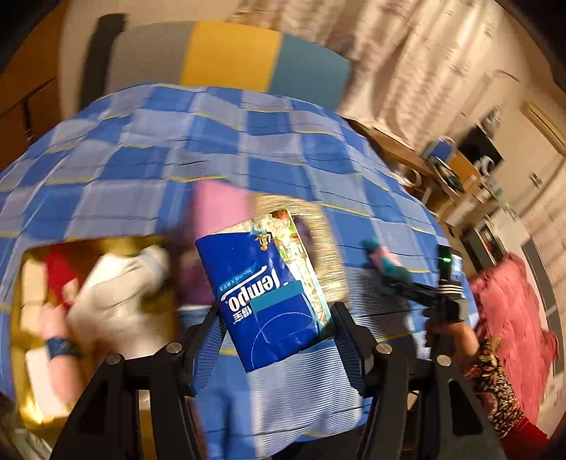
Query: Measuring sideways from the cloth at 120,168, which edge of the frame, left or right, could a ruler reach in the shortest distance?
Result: Left.
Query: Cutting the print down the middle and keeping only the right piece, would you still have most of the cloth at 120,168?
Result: No.
